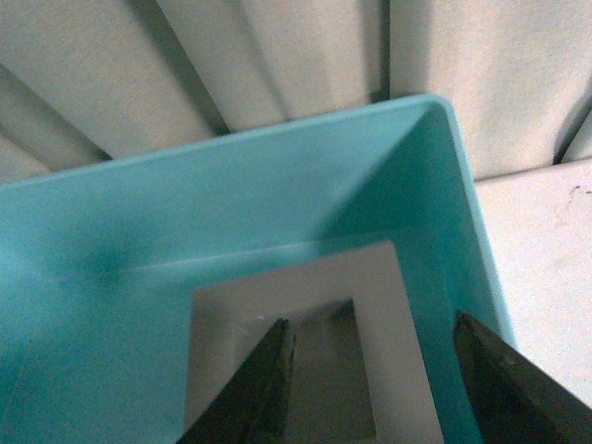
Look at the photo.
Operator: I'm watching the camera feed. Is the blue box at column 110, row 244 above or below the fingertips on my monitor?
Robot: Above
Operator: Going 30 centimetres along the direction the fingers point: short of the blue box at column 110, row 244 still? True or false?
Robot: False
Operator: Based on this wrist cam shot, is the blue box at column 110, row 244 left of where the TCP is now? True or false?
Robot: True
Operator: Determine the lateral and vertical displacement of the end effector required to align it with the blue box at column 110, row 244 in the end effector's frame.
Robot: 15.2 centimetres left / 7.2 centimetres down
